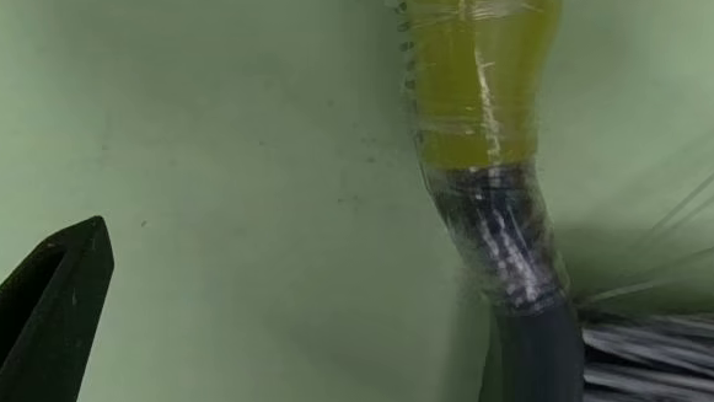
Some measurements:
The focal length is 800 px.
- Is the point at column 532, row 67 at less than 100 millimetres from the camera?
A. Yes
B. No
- B.
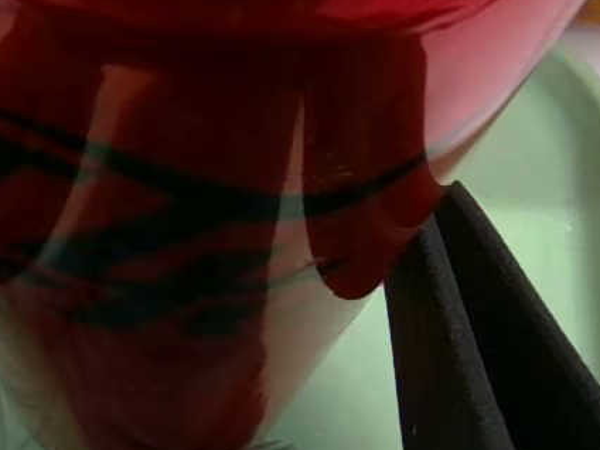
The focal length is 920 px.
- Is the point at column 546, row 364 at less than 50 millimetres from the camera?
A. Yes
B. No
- B.
